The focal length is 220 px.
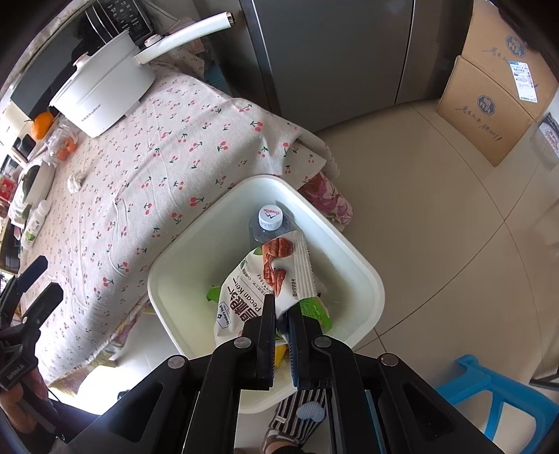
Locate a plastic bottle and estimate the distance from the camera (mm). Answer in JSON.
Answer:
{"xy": [268, 220], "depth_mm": 272}

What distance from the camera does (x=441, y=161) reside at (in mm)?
494

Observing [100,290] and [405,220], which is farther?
[405,220]

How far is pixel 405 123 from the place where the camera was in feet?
1.792

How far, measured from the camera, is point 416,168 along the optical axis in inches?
19.69

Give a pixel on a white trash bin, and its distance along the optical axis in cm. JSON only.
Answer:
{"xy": [364, 271], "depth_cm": 20.5}

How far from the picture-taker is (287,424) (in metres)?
0.332

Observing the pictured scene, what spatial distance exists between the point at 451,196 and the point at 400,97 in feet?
1.178

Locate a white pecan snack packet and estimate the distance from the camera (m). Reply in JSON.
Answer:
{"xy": [259, 282], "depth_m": 0.130}

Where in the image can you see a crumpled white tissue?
(75,181)

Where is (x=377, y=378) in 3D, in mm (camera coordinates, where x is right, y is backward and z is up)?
(35, -62, -48)

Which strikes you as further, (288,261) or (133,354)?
(133,354)

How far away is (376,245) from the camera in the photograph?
18.34 inches

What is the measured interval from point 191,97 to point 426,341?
26.74 inches

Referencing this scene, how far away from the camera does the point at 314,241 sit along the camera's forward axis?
0.265 meters

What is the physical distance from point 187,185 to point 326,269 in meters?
0.199

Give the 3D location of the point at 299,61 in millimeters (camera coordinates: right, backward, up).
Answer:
(36, -304, 360)

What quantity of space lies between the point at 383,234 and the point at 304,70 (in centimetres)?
40.8

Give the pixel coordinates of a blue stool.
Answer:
(495, 395)

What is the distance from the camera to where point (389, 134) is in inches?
21.23

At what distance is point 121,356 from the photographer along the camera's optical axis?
48.3 cm

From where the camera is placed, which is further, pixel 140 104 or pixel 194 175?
pixel 140 104
